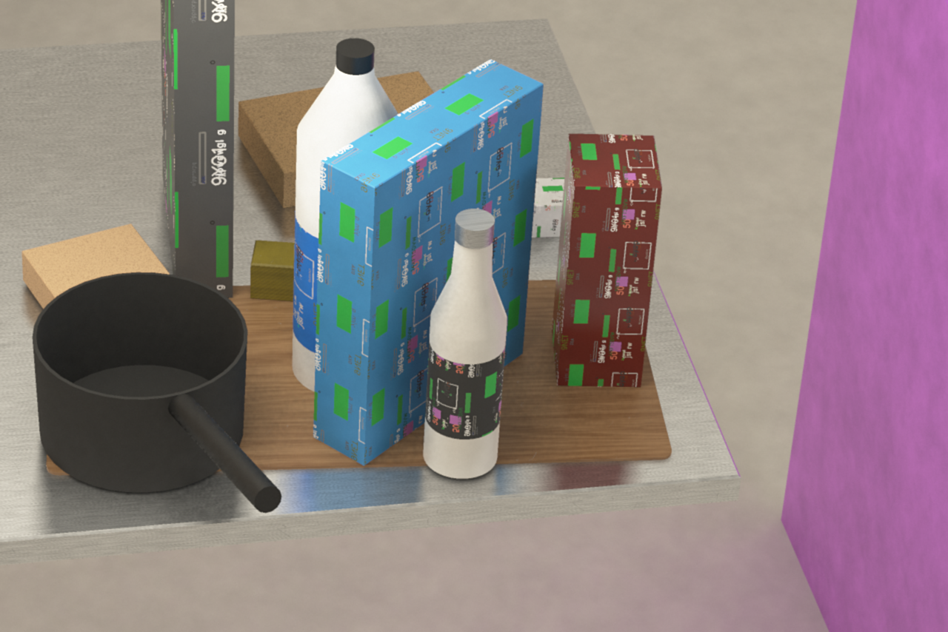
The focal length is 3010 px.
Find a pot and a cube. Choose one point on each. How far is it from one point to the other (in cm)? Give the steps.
Pot: pixel (144, 359), depth ≈ 250.3 cm
Cube: pixel (272, 271), depth ≈ 257.8 cm
Gap across the image ≈ 12.6 cm
Depth gap = 257.8 - 250.3 = 7.5 cm
Total distance = sqrt(gap across the image^2 + depth gap^2) = sqrt(12.6^2 + 7.5^2) = 14.7 cm
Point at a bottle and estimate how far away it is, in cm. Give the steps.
Pixel: (466, 357)
Edges: (429, 341), (504, 345)
Span in the image = sqrt((504 - 429)^2 + (345 - 341)^2) = 75 px
True span ≈ 5.8 cm
Distance from the camera = focal length * true span / span in the image = 3010 * 5.8 / 75 = 232.8 cm
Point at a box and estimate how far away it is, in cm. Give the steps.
Pixel: (411, 245)
Edges: (408, 433), (434, 93)
Span in the image = sqrt((434 - 408)^2 + (433 - 93)^2) = 341 px
True span ≈ 28.5 cm
Distance from the camera = focal length * true span / span in the image = 3010 * 28.5 / 341 = 251.6 cm
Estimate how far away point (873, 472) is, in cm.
314.9
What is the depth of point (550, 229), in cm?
269.6
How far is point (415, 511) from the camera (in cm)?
239.4
